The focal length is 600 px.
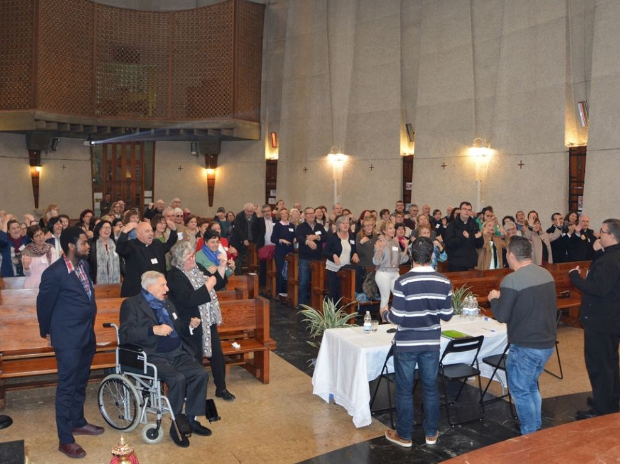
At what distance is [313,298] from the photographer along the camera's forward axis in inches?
339

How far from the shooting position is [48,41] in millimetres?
13781

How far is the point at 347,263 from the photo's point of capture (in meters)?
8.04

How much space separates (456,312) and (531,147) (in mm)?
6050

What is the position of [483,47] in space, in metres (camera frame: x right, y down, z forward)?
(3.50, -3.73, 12.18)

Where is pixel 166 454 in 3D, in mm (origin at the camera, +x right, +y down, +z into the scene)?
(-1018, 1582, 4242)

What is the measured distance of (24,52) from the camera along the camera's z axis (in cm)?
1355

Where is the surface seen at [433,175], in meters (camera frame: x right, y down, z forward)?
(2.68, -1.23, 13.15)

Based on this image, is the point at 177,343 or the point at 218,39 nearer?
the point at 177,343

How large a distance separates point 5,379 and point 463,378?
169 inches

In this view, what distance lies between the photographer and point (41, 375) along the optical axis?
19.0 ft

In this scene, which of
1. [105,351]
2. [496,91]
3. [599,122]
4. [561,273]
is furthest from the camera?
[496,91]

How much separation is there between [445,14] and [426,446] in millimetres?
10571

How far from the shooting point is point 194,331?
5.01 meters

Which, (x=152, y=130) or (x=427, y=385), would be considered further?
(x=152, y=130)

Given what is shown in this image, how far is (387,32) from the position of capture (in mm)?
13896

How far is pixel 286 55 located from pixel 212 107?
252 centimetres

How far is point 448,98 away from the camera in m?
12.8

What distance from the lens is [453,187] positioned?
41.9 feet

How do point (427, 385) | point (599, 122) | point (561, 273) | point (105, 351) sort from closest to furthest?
point (427, 385) < point (105, 351) < point (561, 273) < point (599, 122)

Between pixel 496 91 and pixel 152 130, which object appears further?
pixel 152 130

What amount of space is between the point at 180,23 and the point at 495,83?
326 inches

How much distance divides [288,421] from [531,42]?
29.9ft
